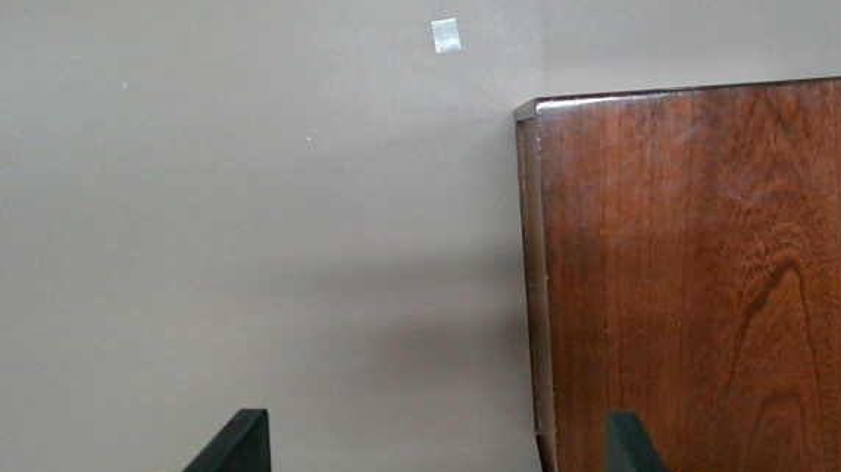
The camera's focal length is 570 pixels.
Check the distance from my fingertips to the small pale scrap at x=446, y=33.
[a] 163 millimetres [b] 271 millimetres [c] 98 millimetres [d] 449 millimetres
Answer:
[d]
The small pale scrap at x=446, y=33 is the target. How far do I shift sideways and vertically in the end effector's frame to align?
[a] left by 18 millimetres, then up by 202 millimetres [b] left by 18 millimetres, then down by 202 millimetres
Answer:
[a]
